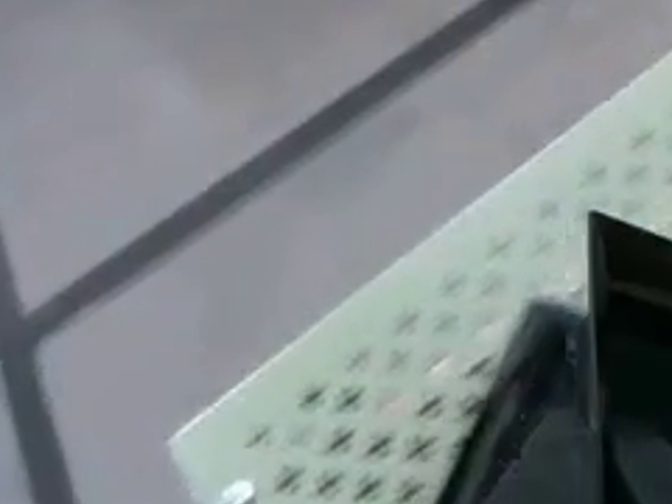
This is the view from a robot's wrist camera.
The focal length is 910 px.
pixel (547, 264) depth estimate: 23.1 centimetres.
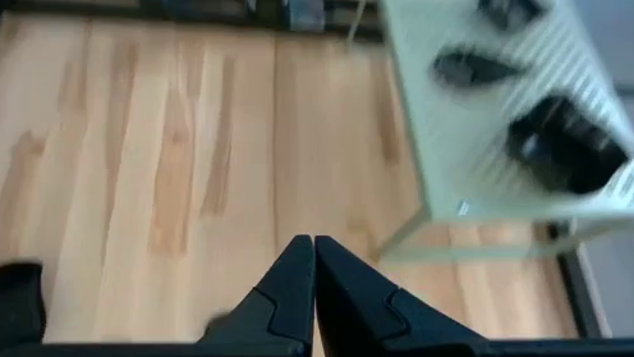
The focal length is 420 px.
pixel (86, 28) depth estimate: 54.6 centimetres.
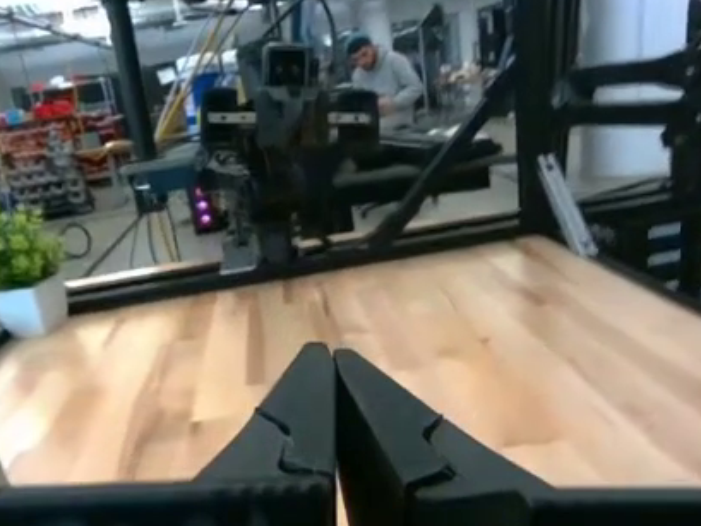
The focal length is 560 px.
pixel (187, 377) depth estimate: 42.7 centimetres.
